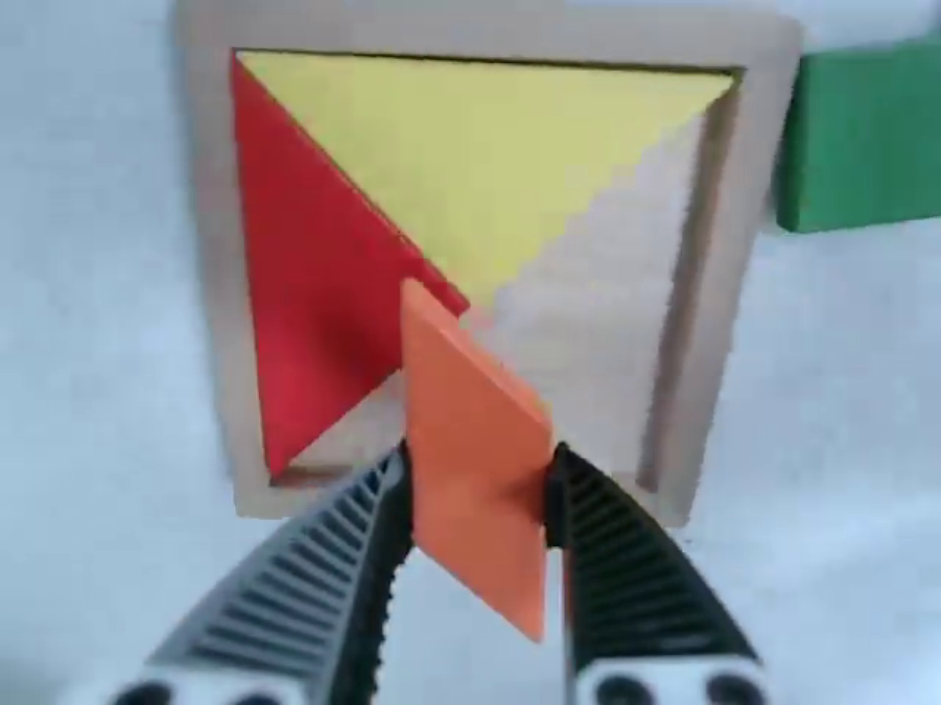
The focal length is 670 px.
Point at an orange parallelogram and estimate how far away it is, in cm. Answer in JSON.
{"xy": [471, 413], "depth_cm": 11.9}
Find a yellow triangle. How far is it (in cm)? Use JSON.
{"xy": [485, 147], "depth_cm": 13.3}
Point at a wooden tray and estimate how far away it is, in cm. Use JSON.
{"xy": [208, 294], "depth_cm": 15.4}
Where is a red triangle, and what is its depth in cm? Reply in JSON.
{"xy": [310, 309], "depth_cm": 14.9}
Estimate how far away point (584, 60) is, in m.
0.127
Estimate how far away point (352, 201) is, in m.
0.138
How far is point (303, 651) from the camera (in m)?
0.083
